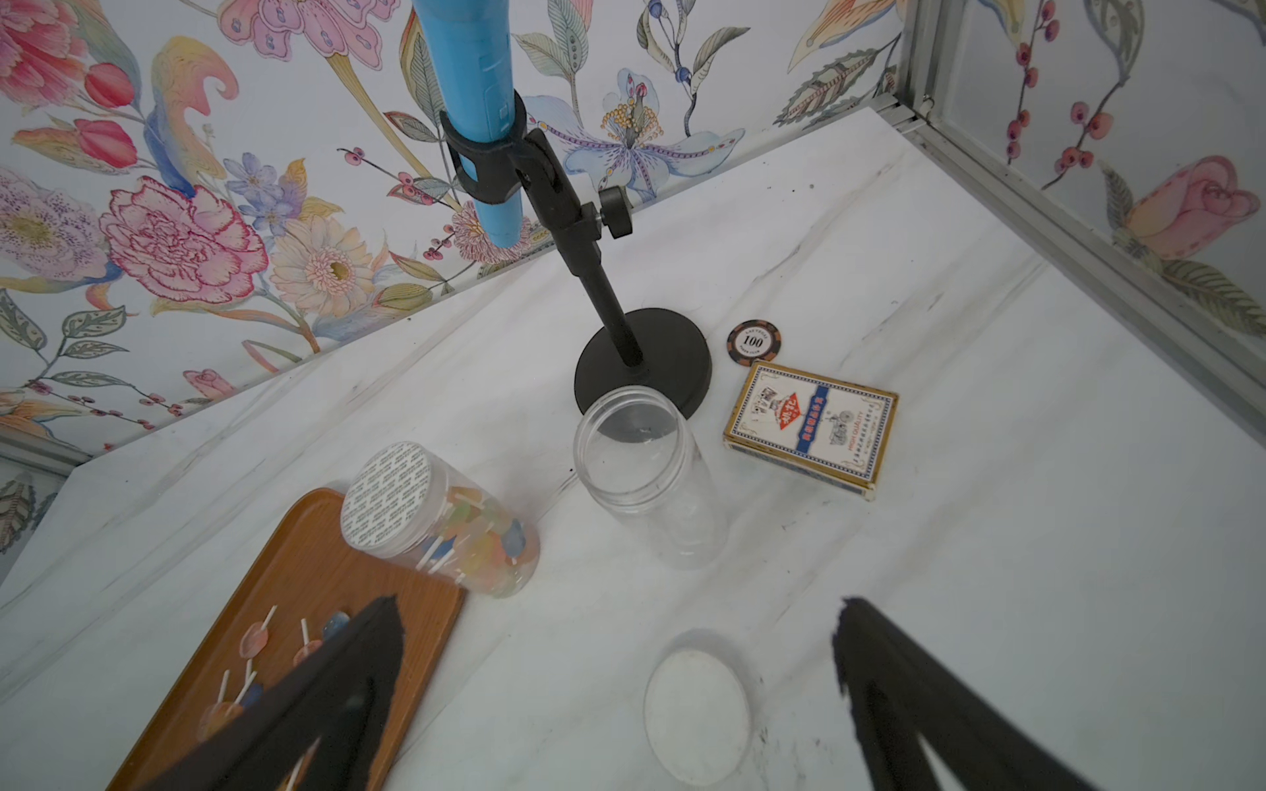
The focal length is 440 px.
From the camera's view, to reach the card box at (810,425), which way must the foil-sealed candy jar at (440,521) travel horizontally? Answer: right
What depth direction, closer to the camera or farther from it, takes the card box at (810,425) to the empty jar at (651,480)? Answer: closer
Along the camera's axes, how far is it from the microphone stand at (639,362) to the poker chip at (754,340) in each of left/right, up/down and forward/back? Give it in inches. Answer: 3.4 inches to the right, 0.6 inches up, 0.1 inches back
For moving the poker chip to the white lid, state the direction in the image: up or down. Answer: down
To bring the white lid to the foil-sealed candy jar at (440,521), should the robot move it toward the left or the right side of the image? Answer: left
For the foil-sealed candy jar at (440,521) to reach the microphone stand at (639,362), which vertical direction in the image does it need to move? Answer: up
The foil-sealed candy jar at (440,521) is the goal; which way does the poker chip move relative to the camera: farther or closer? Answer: closer
